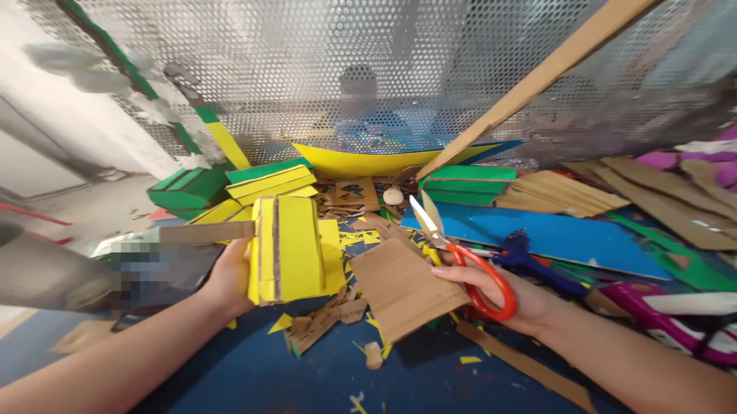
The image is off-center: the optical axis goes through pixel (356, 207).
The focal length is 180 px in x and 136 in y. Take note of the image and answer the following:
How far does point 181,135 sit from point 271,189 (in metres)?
0.239

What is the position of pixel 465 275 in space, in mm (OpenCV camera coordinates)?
(122, 101, 202)

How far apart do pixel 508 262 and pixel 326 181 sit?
46.4 cm

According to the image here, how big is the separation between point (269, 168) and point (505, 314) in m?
0.519

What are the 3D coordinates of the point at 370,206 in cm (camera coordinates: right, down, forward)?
(3.5, -0.4, 44.4)

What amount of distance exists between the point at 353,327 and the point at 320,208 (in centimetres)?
30.7

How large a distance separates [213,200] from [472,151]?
0.585 meters

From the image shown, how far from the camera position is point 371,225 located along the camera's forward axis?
15.76 inches

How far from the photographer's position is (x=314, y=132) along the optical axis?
809 millimetres

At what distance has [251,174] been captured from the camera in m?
0.428

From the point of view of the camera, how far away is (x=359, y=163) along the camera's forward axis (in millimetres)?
408

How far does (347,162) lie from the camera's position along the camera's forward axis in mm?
409

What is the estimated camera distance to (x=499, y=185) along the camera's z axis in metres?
0.361

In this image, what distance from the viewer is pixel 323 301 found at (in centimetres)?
26.4

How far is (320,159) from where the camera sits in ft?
1.318

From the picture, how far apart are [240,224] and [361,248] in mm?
214

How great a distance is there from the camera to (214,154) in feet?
1.419

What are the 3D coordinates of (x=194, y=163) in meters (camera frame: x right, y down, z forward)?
(-0.362, -0.131, 0.405)
